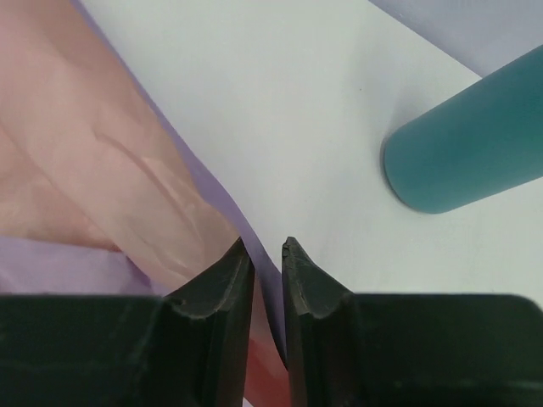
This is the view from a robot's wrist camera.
The vase at pixel (x=462, y=140) is how far from the camera?
The camera is 25.8 centimetres from the vase at pixel (x=462, y=140).
Along the viewing direction, how far away is the spot at pixel (x=85, y=115)?
The depth is 20.8 centimetres.
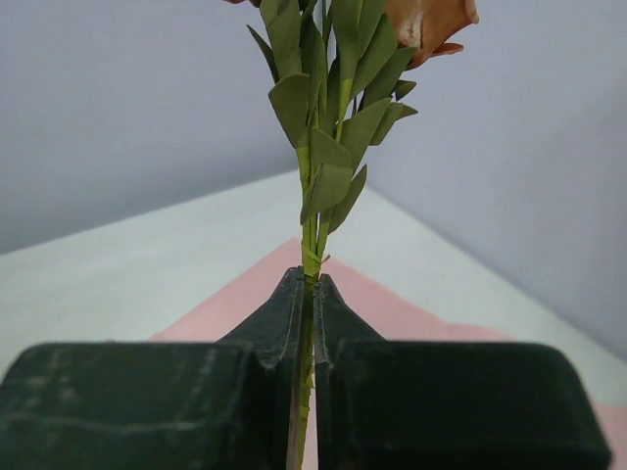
The stem at pixel (x=307, y=258) is how far from the camera?
The camera is 14.0 centimetres from the stem at pixel (x=307, y=258).
Along the viewing direction, how far away is the spot at pixel (x=465, y=81)?
The depth is 55.0 centimetres.
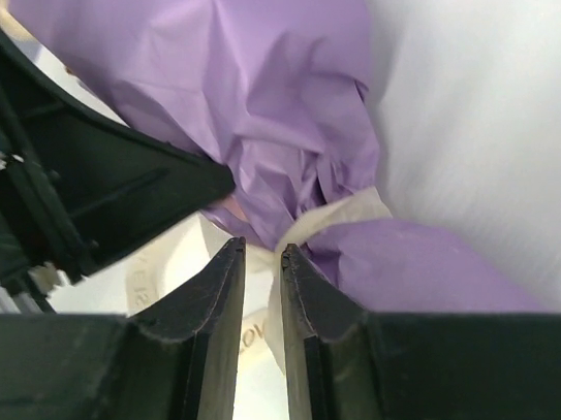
The spot at pixel (x=258, y=188) is how far from the camera?
The camera is 18.4 centimetres from the spot at pixel (x=258, y=188).
Along the viewing direction, how far away is the spot at pixel (x=194, y=238)?
The depth is 27.2 centimetres.
